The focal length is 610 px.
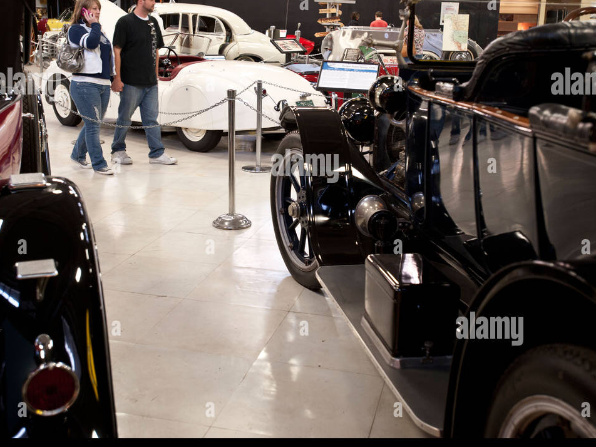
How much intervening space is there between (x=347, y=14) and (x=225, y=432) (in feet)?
55.8

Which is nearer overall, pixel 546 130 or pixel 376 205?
pixel 546 130

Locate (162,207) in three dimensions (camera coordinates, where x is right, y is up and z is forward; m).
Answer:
(-1.19, 0.14, 5.39)

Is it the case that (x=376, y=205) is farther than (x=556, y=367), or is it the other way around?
(x=376, y=205)

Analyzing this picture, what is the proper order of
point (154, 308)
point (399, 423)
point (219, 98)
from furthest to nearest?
point (219, 98)
point (154, 308)
point (399, 423)

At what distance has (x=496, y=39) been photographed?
2.01 metres

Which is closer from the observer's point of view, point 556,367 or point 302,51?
point 556,367

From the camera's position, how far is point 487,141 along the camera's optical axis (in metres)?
2.05

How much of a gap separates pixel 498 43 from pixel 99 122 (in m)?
5.06

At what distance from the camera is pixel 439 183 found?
2543 millimetres

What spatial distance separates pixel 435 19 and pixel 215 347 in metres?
2.27

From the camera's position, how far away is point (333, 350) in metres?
3.07

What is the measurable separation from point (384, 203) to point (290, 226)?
116 centimetres

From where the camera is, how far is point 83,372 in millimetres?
1576

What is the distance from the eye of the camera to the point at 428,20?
136 inches

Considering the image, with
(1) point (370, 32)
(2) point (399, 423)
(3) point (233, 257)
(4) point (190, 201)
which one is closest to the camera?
(2) point (399, 423)

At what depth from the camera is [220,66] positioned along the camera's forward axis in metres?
7.36

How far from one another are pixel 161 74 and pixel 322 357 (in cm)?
699

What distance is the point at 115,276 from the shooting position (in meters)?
3.90

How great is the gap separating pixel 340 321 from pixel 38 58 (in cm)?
888

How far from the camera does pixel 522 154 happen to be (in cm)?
180

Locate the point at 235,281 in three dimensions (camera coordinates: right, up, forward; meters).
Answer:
(-0.40, -0.36, 3.87)

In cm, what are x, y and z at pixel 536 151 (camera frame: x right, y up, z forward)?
(67, 20, 171)
